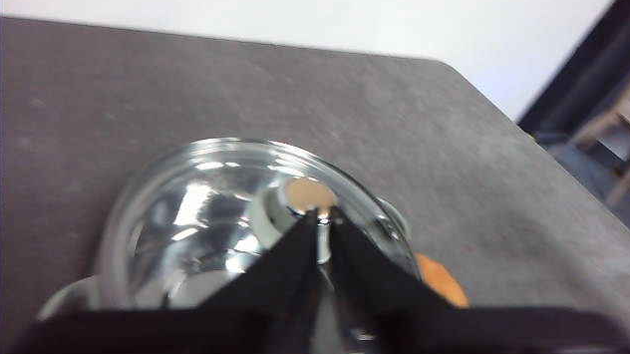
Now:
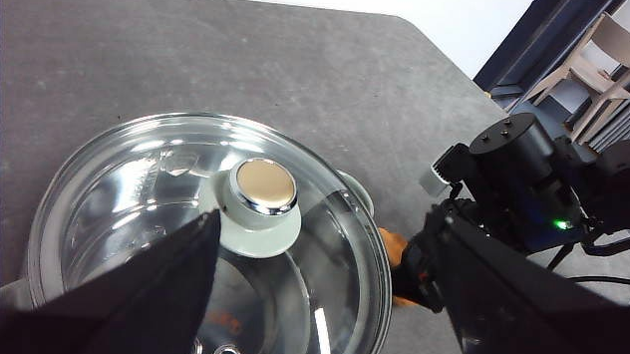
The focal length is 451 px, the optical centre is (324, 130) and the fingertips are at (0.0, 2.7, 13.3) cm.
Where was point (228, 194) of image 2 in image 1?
[276, 207]
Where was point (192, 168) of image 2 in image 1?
[242, 190]
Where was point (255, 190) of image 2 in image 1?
[300, 203]
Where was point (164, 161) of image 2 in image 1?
[219, 181]
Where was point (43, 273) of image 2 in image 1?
[113, 272]
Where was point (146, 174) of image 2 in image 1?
[202, 193]
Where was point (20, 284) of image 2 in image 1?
[92, 280]
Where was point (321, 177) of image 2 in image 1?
[360, 200]
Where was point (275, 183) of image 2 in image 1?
[318, 198]
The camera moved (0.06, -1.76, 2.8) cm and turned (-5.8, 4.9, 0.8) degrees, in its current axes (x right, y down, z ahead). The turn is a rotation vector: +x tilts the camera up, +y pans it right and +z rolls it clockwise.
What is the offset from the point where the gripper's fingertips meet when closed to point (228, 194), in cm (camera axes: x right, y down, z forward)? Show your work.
In image 1: (276, 207)
Lens distortion: small
Without the rotation = (276, 207) rotated by (5.8, -4.9, -0.8) degrees = (238, 162)
Disparity in y = 162 - 194 = -32 px
Pixels from centre = 162 - 130 = 32 px
Depth = (focal length · move down - pixels from centre · move ahead) / disparity = (451 · (-1.76) - 32 · 2.8) / (-32) = (-793.76 - 89.6) / (-32) = -883.36 / (-32) = 27.6 cm
Right of the camera = (x - centre x) · depth / focal length = (228 - 324) · 27.6 / 451 = -5.9 cm
Down from the camera = (y - centre y) · depth / focal length = (194 - 130) · 27.6 / 451 = 3.9 cm
From the fingertips = (right, down, depth) - fingertips = (-5.9, 3.9, 27.6) - (0.0, 2.7, 13.3) = (-5.9, 1.2, 14.3) cm
Is that point where the fingertips would close? no
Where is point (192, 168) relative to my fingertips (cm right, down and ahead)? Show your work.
In image 1: (242, 190)
Lens distortion: small
Without the rotation = (242, 190) rotated by (5.8, -4.9, -0.8) degrees = (203, 146)
Disparity in y = 146 - 168 = -22 px
Pixels from centre = 146 - 130 = 16 px
Depth = (focal length · move down - pixels from centre · move ahead) / disparity = (451 · (-1.76) - 16 · 2.8) / (-22) = (-793.76 - 44.8) / (-22) = -838.56 / (-22) = 38.1 cm
Right of the camera = (x - centre x) · depth / focal length = (192 - 324) · 38.1 / 451 = -11.2 cm
Down from the camera = (y - centre y) · depth / focal length = (168 - 130) · 38.1 / 451 = 3.2 cm
From the fingertips = (right, down, depth) - fingertips = (-11.2, 3.2, 38.1) - (0.0, 2.7, 13.3) = (-11.2, 0.5, 24.8) cm
Is that point where the fingertips would close? no
